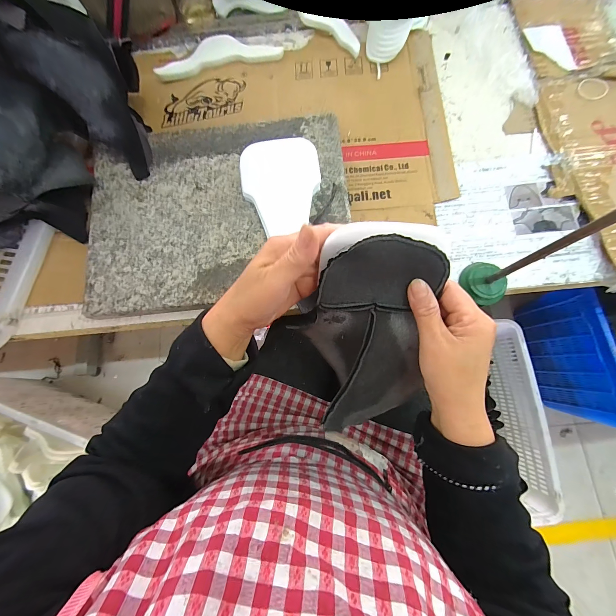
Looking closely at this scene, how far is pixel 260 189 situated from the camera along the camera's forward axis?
1.294ft

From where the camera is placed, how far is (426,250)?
0.726 feet

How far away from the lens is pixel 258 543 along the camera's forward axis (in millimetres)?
169

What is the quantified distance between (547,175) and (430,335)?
0.397 m

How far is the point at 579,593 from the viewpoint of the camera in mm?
924

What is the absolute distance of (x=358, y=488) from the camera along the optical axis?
0.806 ft

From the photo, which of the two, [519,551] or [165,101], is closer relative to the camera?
[519,551]

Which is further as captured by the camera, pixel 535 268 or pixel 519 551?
pixel 535 268

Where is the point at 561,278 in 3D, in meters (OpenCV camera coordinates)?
(0.367, -0.042, 0.390)

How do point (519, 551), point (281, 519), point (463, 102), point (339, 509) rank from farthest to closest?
point (463, 102), point (519, 551), point (339, 509), point (281, 519)

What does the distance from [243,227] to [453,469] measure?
38.8cm

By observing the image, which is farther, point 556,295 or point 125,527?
point 556,295

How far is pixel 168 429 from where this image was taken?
259mm

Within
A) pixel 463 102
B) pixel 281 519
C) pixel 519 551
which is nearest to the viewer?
pixel 281 519

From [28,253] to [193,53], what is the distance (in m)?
0.461

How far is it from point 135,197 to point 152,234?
74 millimetres

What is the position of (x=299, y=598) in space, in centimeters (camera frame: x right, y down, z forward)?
(-0.5, 16.2, 15.0)

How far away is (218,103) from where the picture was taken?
0.486 m

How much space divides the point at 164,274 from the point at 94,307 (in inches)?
4.30

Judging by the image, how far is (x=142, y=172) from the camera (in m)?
0.425

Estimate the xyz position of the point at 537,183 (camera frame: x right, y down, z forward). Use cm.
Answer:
(35.9, -19.5, 42.1)

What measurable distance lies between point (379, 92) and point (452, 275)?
13.49 inches

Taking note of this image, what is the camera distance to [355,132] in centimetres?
45.4
